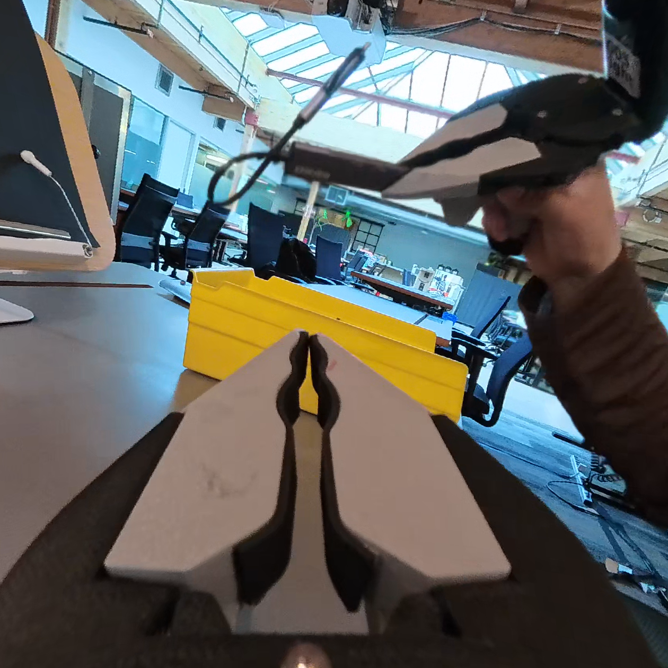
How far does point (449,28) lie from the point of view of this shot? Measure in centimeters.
399.0 centimeters
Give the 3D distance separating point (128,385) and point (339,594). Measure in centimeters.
25.6 centimeters
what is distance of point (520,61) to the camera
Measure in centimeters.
401.9 centimeters
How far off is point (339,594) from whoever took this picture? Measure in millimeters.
207 millimeters
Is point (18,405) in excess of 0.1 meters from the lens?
yes
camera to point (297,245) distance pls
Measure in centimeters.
244.7 centimeters
